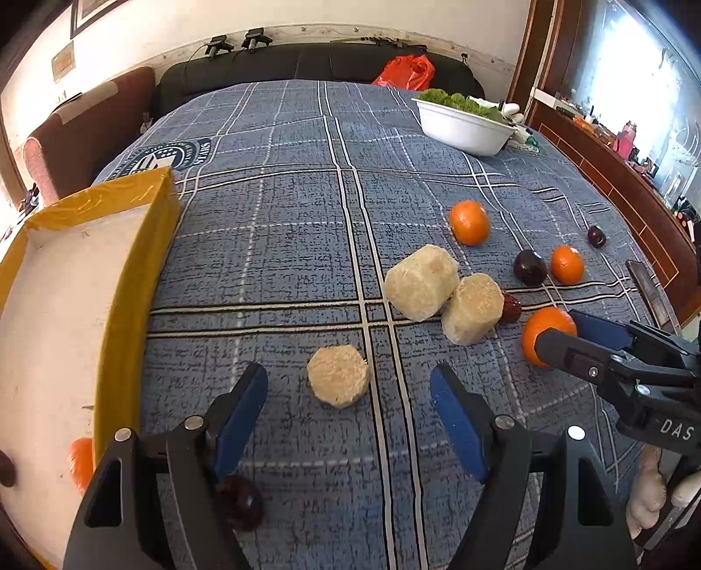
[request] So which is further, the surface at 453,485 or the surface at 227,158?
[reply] The surface at 227,158
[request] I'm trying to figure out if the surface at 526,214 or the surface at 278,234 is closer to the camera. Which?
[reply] The surface at 278,234
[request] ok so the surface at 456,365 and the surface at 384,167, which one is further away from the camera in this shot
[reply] The surface at 384,167
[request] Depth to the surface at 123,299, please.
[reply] 4.0 inches
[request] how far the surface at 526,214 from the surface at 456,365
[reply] 8.4 inches
